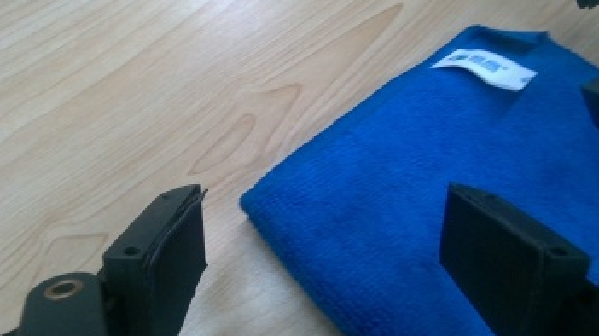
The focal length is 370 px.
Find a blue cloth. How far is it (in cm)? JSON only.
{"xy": [345, 208], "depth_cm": 12.6}
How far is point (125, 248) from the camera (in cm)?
7.0
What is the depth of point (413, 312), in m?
0.103
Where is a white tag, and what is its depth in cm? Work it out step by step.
Position in the image: (497, 70)
Opposite edges: (448, 55), (529, 80)
Size in the image = sqrt((529 - 448)**2 + (80 - 55)**2) = 85 px
Real size ~ 3.2 cm
Distance = focal length * real size / size in the image = 370 * 3.2 / 85 = 13.9 cm
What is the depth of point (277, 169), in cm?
12.8
